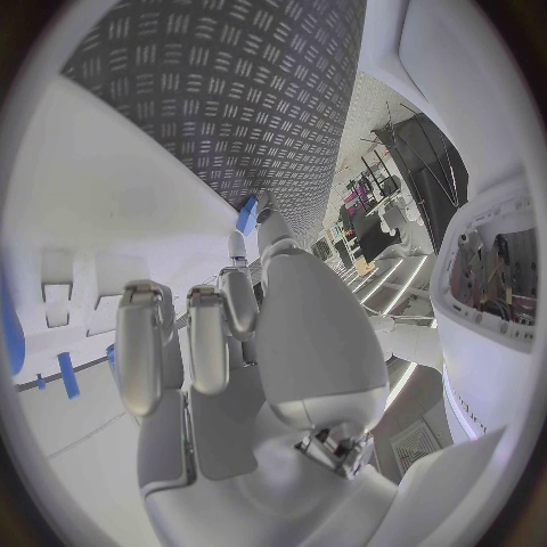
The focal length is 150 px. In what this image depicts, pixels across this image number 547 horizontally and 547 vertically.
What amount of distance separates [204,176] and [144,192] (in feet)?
0.122

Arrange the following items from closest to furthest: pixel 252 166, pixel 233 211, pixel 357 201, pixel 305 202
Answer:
pixel 252 166 → pixel 233 211 → pixel 305 202 → pixel 357 201

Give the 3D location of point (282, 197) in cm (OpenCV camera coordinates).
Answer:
(1.6, -6.6, 15.9)

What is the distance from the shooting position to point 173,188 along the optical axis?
7.4 centimetres

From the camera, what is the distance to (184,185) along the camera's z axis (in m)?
0.077

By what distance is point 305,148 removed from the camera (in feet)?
0.342

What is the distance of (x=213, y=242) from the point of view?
0.146 meters

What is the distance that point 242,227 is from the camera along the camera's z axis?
5.36 inches

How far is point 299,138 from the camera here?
92mm

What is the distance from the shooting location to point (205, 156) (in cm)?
7.2

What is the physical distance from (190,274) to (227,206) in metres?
0.088

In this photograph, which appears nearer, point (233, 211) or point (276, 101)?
point (276, 101)

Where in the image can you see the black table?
(241, 91)

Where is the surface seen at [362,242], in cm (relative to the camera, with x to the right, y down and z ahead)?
(158.2, -42.1, 225.5)

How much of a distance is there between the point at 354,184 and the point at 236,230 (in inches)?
89.76

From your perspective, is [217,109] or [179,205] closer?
[217,109]

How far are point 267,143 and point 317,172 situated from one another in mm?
81

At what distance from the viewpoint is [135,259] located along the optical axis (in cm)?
9.0
